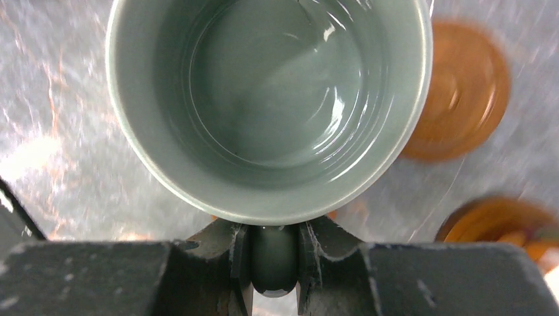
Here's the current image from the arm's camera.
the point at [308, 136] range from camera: 15.4 centimeters
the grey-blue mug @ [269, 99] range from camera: 15.5 centimeters
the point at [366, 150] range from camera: 10.5 centimeters
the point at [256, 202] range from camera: 10.1 centimeters
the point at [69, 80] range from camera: 23.9 centimeters
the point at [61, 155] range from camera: 25.1 centimeters
